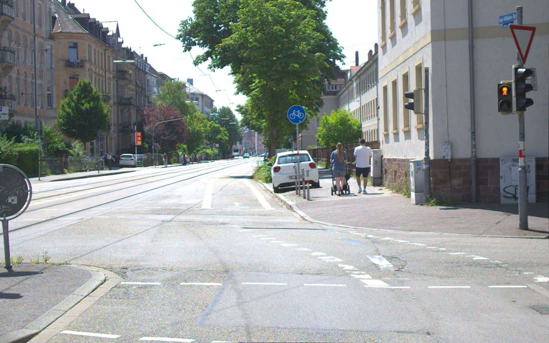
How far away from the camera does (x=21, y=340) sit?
774 centimetres

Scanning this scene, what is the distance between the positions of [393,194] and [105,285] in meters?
19.0

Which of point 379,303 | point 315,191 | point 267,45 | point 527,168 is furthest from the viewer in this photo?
point 267,45

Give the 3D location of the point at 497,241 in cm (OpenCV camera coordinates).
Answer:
(380, 124, 1658)

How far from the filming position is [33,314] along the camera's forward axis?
9058 millimetres

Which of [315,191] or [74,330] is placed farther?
[315,191]

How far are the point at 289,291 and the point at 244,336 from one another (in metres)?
2.50

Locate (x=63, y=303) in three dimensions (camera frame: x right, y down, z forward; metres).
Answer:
(-2.09, 1.35, 9.80)

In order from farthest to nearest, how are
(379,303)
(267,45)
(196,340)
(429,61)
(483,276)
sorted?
1. (267,45)
2. (429,61)
3. (483,276)
4. (379,303)
5. (196,340)

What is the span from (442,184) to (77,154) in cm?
5601

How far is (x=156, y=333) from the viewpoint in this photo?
8474mm

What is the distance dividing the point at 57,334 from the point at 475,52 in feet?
54.2

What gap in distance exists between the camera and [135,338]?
8.11 m

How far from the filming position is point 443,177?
23213 mm

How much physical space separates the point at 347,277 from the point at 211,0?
2071 inches

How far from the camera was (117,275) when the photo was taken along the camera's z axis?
11.9m

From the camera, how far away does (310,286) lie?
1116cm

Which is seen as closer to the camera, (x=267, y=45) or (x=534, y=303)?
(x=534, y=303)

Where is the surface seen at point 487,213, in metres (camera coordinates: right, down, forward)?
(4.65, 0.98, 21.17)

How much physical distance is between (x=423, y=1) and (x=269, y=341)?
1913 centimetres

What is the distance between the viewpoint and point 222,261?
13381 millimetres

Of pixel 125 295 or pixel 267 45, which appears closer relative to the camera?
pixel 125 295

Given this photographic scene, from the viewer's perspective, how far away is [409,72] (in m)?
29.2
